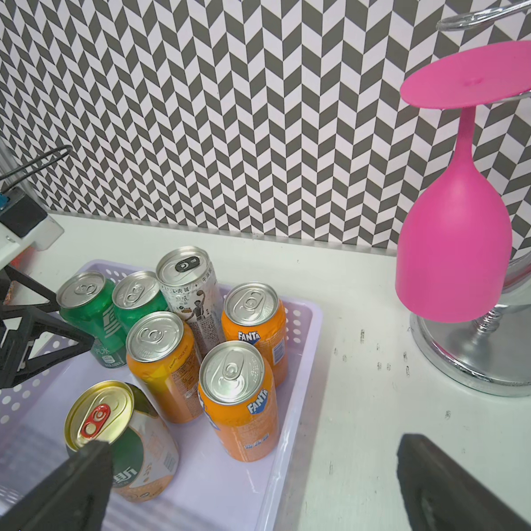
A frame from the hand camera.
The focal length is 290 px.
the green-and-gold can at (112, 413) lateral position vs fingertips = 0.099 m left
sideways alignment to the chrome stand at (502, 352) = 0.286 m right
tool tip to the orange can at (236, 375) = 0.143 m
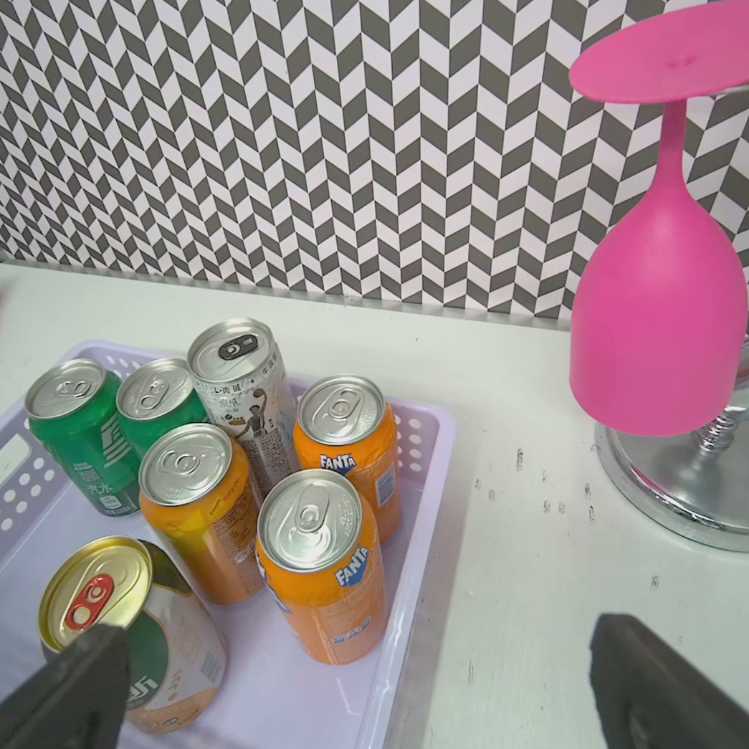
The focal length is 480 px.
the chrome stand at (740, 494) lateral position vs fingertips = 0.275 m right
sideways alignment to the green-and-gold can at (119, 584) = 0.106 m left
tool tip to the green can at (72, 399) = 0.295 m
